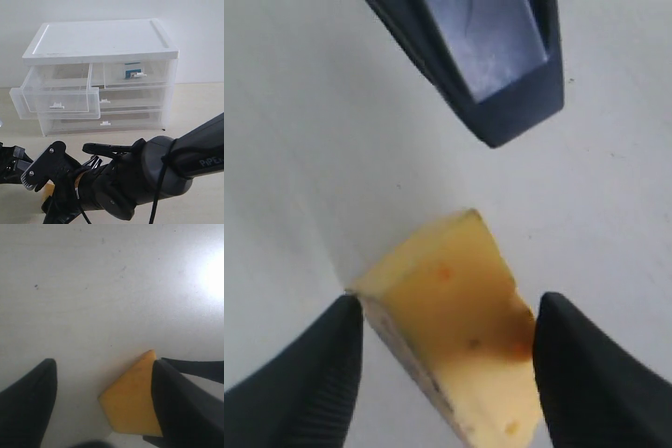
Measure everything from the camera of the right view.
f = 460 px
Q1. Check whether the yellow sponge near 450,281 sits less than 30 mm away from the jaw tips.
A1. Yes

